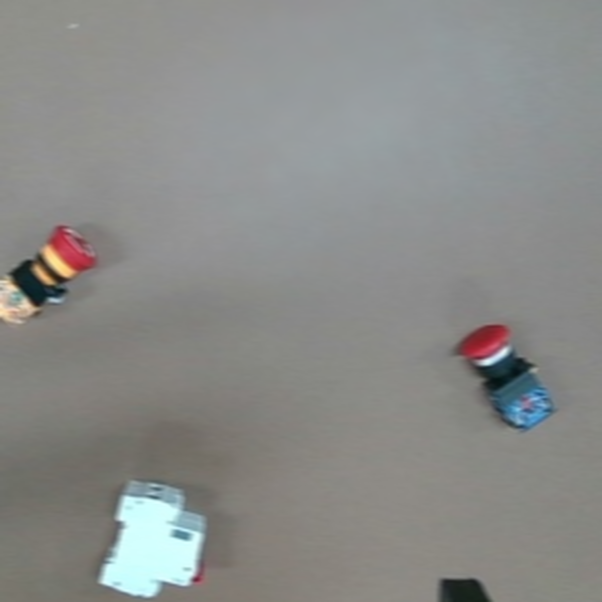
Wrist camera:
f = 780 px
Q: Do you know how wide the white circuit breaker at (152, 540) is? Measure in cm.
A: 6.5 cm
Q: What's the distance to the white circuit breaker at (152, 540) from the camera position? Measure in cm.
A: 58.2 cm
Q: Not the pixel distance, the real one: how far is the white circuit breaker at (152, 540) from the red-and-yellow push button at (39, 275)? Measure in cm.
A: 21.2 cm
